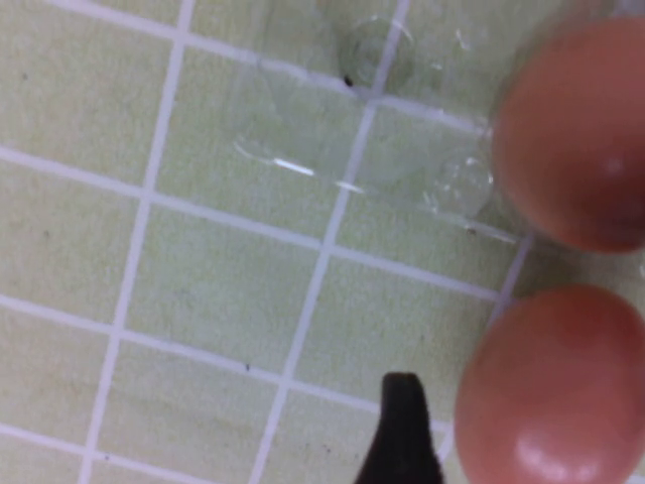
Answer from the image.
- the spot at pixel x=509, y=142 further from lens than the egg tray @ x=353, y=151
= No
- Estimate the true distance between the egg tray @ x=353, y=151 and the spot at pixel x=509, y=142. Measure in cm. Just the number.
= 4.3
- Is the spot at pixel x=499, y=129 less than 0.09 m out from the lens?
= No
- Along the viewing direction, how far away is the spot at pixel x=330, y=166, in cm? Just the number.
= 15.5
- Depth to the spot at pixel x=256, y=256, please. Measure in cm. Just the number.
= 16.3
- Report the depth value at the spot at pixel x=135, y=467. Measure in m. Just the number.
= 0.185
